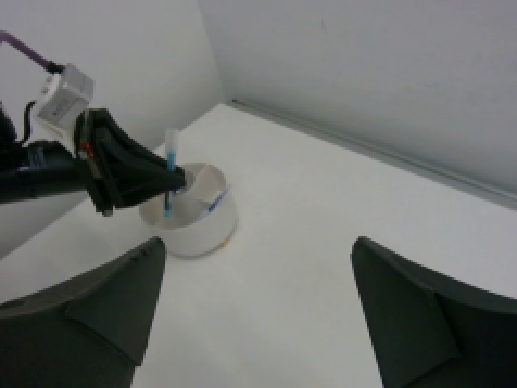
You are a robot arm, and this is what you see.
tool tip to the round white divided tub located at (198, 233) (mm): 342
